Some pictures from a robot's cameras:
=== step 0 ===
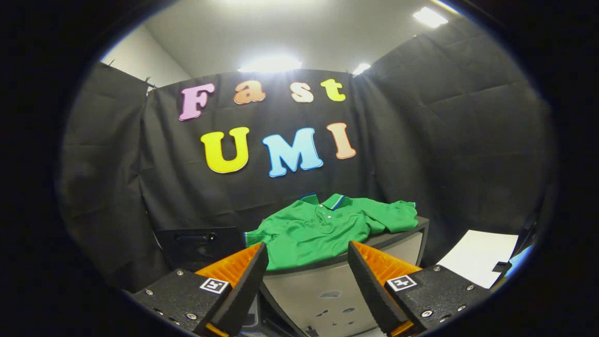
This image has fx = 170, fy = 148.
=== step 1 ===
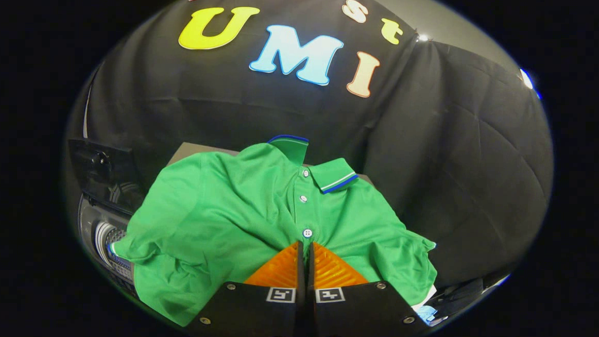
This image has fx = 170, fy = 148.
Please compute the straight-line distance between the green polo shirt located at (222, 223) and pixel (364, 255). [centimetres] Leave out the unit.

16.1

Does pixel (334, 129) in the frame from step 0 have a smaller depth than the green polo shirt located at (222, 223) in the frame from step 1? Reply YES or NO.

NO

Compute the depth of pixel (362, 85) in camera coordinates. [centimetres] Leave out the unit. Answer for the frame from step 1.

69.4

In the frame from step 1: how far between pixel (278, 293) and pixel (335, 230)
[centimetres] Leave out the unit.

13.6

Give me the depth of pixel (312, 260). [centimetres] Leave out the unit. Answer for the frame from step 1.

10.5

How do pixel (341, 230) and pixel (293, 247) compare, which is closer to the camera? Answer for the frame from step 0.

pixel (293, 247)

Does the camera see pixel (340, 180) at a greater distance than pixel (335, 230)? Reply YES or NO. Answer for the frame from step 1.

YES

